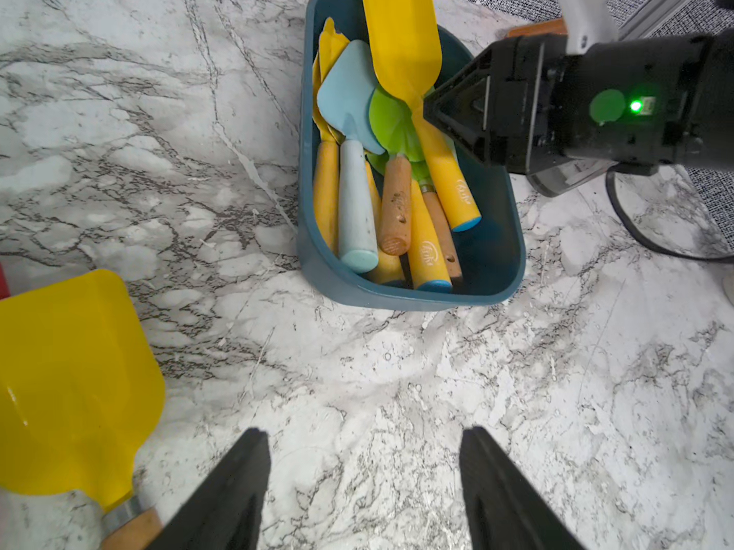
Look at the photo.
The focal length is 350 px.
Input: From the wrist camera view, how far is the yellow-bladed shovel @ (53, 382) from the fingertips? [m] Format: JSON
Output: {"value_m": 0.151}
